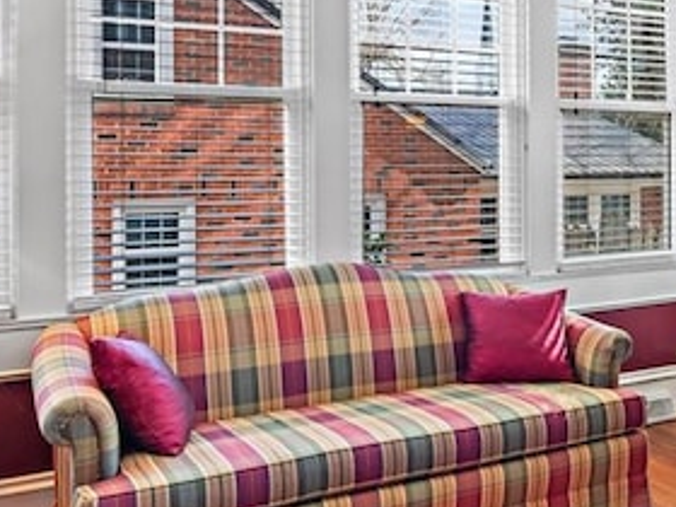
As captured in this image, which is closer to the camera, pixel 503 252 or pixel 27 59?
pixel 27 59

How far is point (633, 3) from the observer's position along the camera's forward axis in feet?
14.5

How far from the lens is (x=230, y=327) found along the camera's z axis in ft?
10.4

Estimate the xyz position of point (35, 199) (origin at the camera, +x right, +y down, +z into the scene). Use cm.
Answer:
(-108, -20, 314)

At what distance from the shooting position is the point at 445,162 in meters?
3.97

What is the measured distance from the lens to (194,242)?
3.44m

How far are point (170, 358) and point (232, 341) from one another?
9.0 inches

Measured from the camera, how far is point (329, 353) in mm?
3284

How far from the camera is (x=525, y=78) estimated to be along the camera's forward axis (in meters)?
4.10

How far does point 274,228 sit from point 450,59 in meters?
1.17

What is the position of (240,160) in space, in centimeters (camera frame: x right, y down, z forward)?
(-39, -38, 350)

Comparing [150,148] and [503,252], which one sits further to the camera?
[503,252]

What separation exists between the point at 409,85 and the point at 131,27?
1244mm

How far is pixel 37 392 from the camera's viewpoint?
261 cm

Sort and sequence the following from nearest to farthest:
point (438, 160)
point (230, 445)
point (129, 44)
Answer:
point (230, 445) < point (129, 44) < point (438, 160)

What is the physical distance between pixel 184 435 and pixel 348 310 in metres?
0.93

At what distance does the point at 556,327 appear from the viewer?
3.41m

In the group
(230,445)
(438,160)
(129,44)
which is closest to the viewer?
(230,445)

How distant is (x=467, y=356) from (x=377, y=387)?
402 millimetres

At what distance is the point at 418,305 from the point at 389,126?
840 millimetres

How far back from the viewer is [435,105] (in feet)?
12.8

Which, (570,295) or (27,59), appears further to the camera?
(570,295)

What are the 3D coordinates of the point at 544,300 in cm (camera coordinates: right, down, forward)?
(84, 19, 345)
